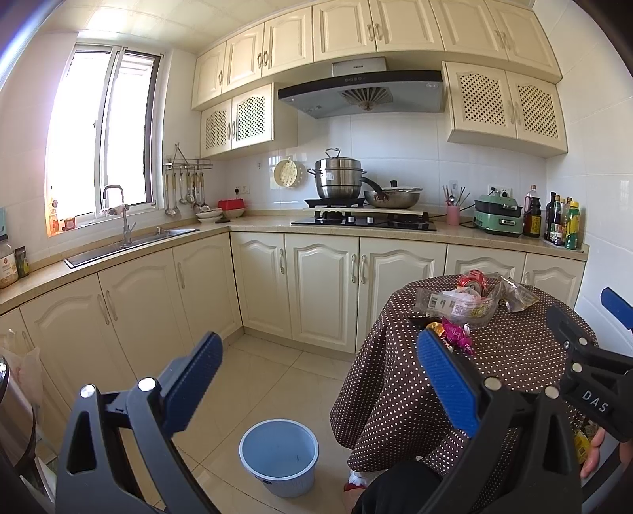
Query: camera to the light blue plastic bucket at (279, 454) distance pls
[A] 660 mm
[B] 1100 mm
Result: A
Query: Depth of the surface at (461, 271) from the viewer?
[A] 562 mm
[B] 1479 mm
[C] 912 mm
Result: C
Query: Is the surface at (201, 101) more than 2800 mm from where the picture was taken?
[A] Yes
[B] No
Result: B
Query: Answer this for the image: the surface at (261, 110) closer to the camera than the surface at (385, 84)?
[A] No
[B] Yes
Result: A
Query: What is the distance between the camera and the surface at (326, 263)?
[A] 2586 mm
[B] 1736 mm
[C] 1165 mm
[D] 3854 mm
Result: C
